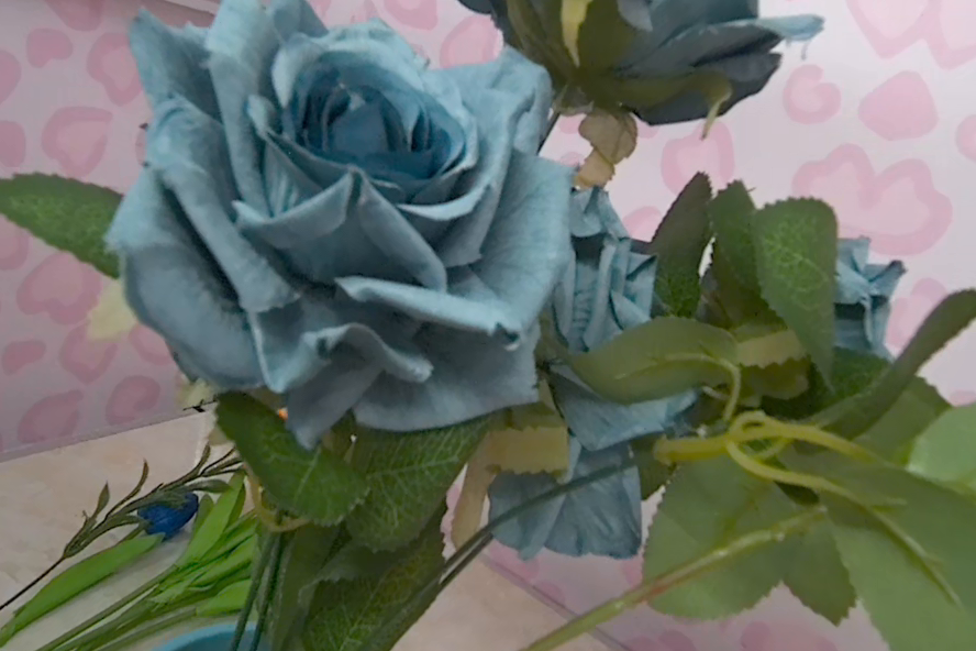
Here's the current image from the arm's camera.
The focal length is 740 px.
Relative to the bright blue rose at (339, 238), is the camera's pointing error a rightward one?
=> Yes.
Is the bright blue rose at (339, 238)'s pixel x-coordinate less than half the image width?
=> Yes.
